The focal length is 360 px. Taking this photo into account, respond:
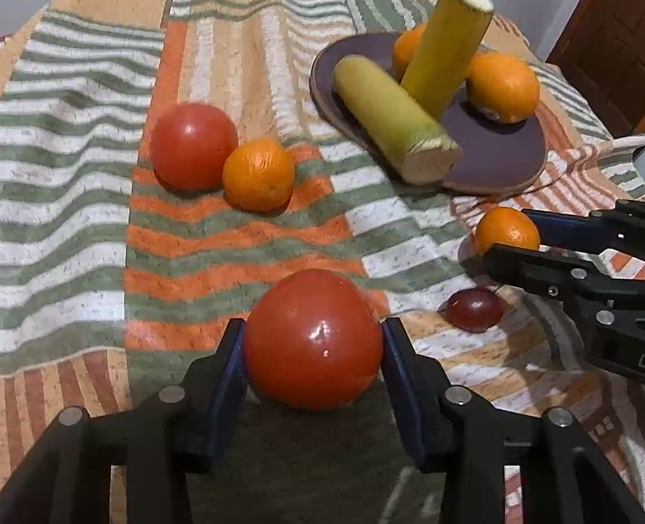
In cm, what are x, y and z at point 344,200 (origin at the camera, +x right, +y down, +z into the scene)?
(1.1, -3.1, 17.8)

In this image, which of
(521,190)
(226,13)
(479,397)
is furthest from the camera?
(226,13)

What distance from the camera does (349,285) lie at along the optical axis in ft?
0.37

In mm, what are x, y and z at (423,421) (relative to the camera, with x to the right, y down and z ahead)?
(23, 37, 74)

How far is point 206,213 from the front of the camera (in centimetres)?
17.7

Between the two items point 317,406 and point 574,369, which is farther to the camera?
point 574,369

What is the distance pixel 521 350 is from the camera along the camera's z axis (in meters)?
0.15

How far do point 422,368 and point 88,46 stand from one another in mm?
315

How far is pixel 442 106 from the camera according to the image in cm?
20.8

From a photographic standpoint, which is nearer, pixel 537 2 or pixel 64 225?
pixel 64 225

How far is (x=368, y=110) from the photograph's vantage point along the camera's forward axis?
18.8cm

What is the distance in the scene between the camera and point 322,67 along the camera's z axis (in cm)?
23.2

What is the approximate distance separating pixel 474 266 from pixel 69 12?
37.2 cm

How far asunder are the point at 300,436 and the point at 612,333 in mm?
114

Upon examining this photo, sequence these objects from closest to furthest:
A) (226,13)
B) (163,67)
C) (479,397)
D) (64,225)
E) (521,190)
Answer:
(479,397) → (64,225) → (521,190) → (163,67) → (226,13)

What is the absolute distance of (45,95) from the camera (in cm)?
16.3

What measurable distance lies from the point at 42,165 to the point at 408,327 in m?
0.22

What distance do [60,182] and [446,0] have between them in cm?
24.7

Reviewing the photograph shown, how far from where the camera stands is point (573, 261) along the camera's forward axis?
0.394 ft

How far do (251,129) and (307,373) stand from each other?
0.16 meters

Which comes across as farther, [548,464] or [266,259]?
[266,259]

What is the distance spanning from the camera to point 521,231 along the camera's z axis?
5.91 inches

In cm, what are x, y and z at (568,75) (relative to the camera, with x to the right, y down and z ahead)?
(150.0, -109.0, 153.3)
